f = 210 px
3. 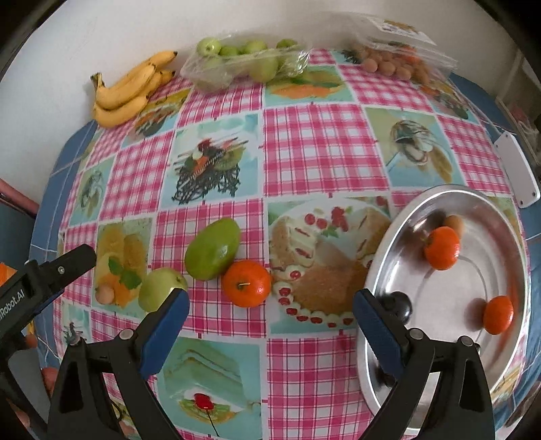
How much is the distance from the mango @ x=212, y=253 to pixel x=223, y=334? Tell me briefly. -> Somewhere around 73mm.
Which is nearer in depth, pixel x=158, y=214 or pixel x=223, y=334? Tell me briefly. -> Pixel x=223, y=334 sits closer.
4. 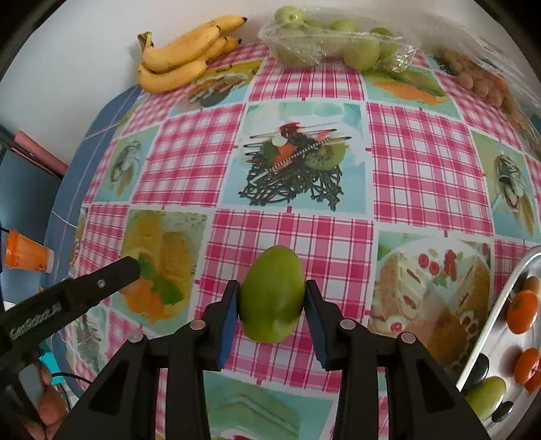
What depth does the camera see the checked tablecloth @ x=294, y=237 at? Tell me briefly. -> It's 144mm away.
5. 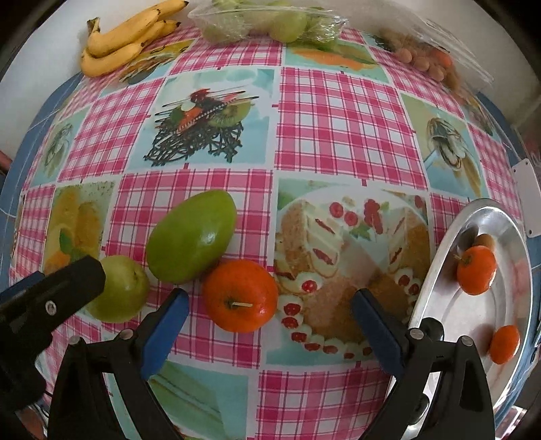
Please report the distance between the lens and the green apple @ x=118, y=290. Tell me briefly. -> That's 85mm.
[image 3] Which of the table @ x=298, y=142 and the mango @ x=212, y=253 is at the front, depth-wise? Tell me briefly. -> Looks like the mango.
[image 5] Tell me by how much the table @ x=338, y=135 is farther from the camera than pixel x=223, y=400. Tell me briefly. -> Just about 39mm.
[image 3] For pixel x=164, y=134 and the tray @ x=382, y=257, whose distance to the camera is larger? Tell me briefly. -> Pixel x=164, y=134 is the farther one.
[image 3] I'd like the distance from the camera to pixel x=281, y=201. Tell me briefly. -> Somewhere near 187mm.
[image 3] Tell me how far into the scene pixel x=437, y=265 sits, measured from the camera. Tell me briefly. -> It's about 128mm away.
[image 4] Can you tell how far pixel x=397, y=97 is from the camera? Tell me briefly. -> Maybe 149mm.
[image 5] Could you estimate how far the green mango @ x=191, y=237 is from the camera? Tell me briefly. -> 90mm or so.
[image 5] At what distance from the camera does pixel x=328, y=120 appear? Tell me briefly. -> I'd say 139mm.
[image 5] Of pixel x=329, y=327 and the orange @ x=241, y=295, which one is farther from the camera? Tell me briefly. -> It would be pixel x=329, y=327.
